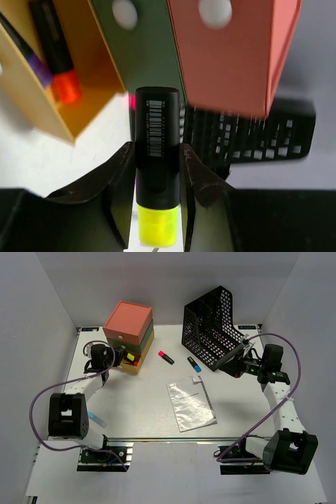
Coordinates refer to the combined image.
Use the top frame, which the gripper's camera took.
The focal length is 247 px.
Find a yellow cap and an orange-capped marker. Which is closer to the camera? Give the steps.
Yellow cap: pixel (157, 226), depth ≈ 14.1 cm
Orange-capped marker: pixel (60, 62), depth ≈ 25.1 cm
Compare the depths: 14.1 < 25.1
Closer: yellow cap
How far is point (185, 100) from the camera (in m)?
0.23
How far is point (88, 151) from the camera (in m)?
0.34
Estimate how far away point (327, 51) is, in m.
0.49
